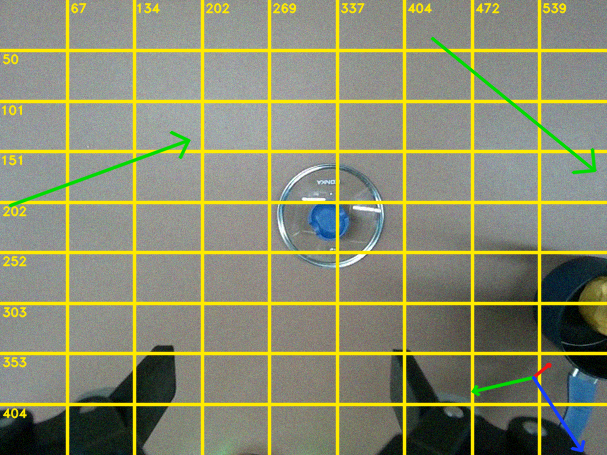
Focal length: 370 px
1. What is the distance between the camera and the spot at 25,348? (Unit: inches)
28.0
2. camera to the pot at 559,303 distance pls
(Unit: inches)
20.5
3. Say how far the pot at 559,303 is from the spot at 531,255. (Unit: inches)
3.6
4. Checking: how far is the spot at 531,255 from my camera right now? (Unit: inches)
23.0
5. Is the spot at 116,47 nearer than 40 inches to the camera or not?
Yes
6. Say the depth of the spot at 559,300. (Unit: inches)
20.6
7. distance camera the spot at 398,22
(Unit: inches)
21.5
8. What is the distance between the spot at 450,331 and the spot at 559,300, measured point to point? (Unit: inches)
6.7
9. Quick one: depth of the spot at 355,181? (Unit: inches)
23.3
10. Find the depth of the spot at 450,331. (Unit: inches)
24.4
